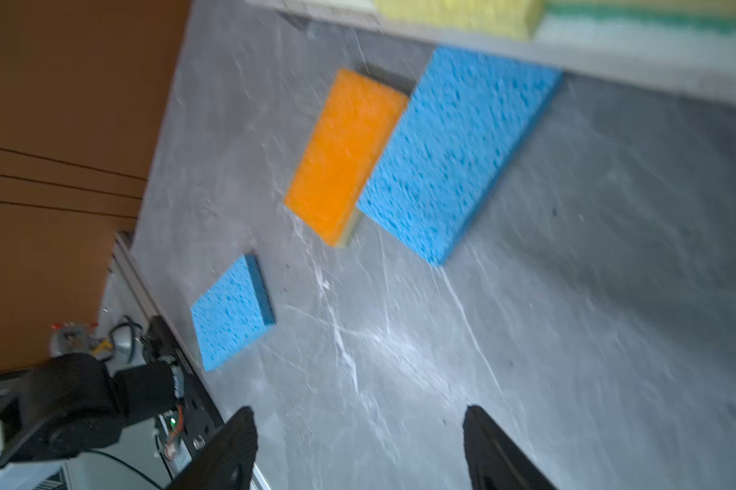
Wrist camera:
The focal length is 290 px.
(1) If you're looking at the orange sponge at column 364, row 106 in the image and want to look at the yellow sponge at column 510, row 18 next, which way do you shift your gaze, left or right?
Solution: right
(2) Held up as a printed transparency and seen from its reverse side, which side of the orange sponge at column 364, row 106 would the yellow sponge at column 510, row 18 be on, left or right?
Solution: left
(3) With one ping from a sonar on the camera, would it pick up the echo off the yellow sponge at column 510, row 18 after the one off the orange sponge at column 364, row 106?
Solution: no
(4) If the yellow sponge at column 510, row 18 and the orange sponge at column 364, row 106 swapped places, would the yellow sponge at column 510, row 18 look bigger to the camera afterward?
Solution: no
